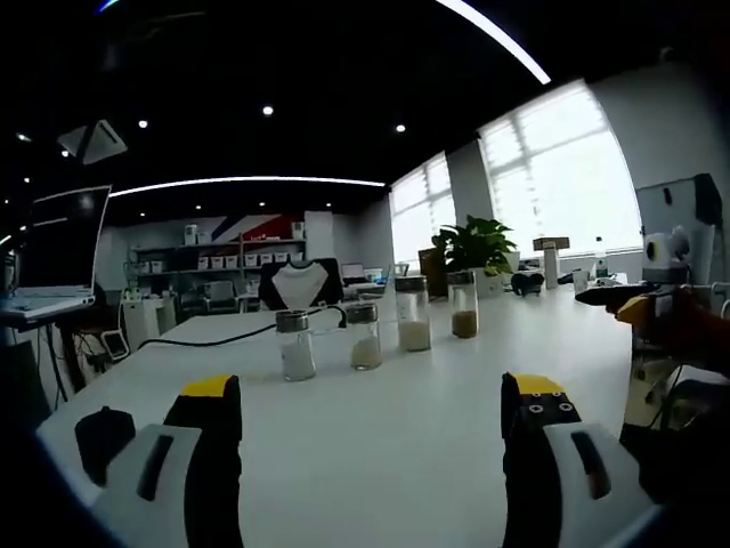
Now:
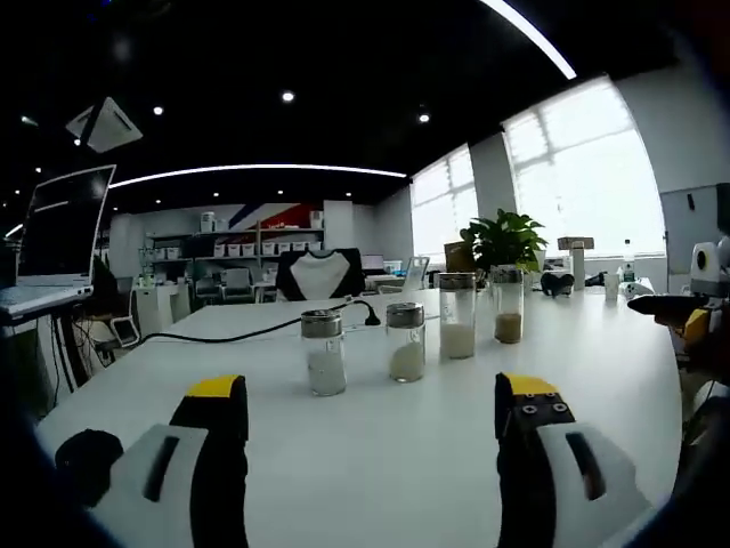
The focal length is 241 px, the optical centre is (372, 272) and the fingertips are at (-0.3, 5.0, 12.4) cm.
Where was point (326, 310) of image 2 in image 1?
[299, 311]
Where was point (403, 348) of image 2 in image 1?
[362, 341]
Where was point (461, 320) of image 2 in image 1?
[419, 318]
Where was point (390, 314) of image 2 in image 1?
[350, 312]
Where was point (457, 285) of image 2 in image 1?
[409, 288]
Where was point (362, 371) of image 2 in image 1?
[328, 361]
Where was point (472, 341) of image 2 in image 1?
[428, 336]
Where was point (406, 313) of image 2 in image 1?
[362, 311]
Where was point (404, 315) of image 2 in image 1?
[360, 313]
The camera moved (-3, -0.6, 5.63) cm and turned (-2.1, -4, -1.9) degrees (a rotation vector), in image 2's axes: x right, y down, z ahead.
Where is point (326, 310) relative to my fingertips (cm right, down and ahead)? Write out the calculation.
Same point in image 1: (299, 311)
Lens distortion: too large to triangulate
Depth: about 25.7 cm
Right of the camera: about -5.1 cm
Down from the camera: about 4.2 cm
From the fingertips = (right, down, depth) - fingertips = (-5.1, 4.2, 25.7) - (-0.3, 5.0, 12.4) = (-4.8, -0.8, 13.3) cm
Between the fingers? no
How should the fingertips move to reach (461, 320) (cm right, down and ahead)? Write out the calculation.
Same point in image 1: (419, 318)
Lens distortion: too large to triangulate
Depth: about 30.9 cm
Right of the camera: about 12.1 cm
Down from the camera: about 6.5 cm
From the fingertips = (right, down, depth) - fingertips = (12.1, 6.5, 30.9) - (-0.3, 5.0, 12.4) = (12.4, 1.5, 18.5) cm
Between the fingers? no
